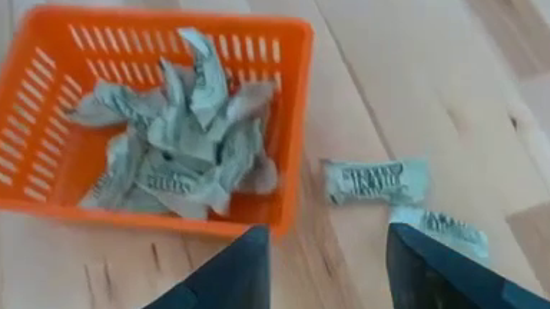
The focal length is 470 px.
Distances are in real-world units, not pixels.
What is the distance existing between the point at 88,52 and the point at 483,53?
23.8 cm

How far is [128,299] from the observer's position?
0.237 meters

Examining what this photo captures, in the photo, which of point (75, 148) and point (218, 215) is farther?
point (75, 148)

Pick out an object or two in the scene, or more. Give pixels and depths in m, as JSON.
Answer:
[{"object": "bin", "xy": [0, 153], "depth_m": 0.231}]

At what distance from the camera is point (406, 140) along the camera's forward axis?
0.264 metres

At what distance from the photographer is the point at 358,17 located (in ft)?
1.002

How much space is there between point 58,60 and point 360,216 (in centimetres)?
19.0

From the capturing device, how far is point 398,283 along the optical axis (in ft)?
0.315

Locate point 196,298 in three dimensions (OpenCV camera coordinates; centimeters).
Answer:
(-1.1, 2.1, 6.8)

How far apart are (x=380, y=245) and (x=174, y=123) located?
124 millimetres

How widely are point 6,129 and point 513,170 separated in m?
0.267

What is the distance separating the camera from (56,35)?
0.259 meters

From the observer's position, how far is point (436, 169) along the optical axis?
256mm

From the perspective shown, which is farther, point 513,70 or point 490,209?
point 513,70

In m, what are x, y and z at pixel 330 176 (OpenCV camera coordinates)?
(0.030, 0.012, 0.248)

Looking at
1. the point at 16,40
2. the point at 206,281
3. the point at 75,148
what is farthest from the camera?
the point at 75,148

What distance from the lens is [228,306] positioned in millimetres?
65

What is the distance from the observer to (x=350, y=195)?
0.246m
